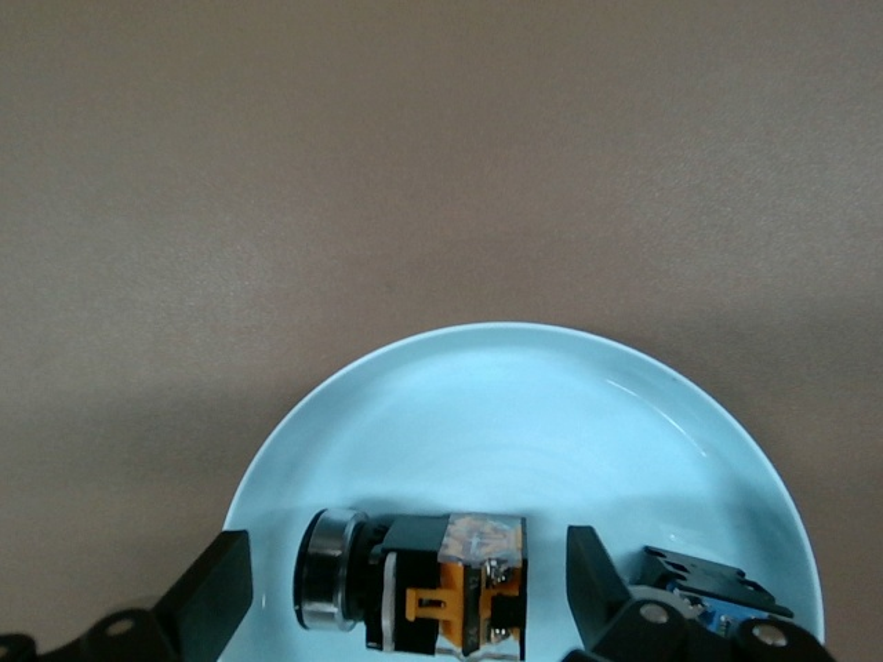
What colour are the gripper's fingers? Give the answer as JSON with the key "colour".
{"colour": "black"}
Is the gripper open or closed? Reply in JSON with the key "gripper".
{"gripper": "open"}
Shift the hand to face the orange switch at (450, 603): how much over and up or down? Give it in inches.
Right: 0.5 inches and down: 0.3 inches.
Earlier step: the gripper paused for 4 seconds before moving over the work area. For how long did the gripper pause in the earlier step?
It paused for 4 seconds.
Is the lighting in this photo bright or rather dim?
The lighting is rather dim, with soft shadows across the surface.
